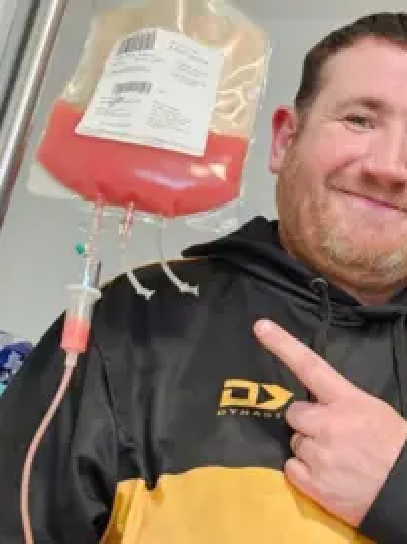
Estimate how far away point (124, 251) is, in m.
0.868
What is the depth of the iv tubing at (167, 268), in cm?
93.6
